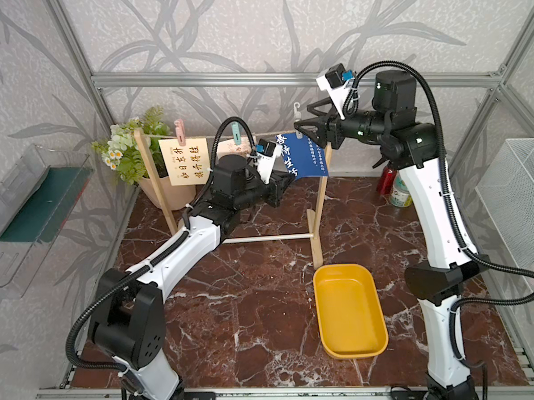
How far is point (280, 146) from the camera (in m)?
0.72
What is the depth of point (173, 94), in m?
1.02
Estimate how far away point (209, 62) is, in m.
0.94
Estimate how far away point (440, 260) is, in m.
0.54
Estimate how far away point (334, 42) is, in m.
0.91
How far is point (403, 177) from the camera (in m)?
0.56
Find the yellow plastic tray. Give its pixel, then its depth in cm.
(348, 288), 94.5 cm
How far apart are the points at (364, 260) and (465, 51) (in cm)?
66.0
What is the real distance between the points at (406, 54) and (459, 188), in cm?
56.7
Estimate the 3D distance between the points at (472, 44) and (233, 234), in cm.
88.3
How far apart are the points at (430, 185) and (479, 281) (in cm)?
59.7
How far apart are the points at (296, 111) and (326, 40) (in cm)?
34.0
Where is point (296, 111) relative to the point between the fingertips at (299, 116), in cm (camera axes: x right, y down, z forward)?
-0.6, -0.9, -0.3
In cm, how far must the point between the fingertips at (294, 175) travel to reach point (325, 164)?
8.2
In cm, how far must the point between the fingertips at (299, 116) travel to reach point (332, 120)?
9.6
